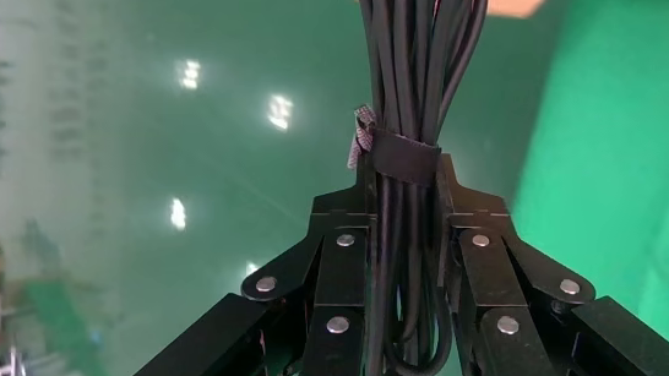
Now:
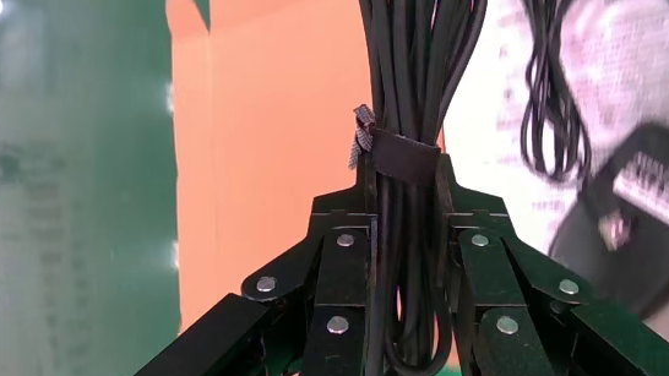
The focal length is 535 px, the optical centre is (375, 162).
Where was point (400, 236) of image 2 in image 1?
moved
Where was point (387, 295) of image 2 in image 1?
moved
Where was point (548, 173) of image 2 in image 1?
out of view
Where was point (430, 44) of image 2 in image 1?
moved
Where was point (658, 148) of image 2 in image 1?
out of view
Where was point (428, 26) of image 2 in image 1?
moved
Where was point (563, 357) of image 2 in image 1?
on the gripper
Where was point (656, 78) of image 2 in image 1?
out of view
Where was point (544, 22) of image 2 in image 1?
out of view
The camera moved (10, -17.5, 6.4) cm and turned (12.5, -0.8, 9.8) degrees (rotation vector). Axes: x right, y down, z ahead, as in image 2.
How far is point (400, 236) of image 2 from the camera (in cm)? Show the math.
Match in image 1: it moved, so can't triangulate
Depth by eye ~ 14.9 cm
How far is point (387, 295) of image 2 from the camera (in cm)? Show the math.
Match in image 1: it moved, so can't triangulate
Depth by eye ~ 15.0 cm
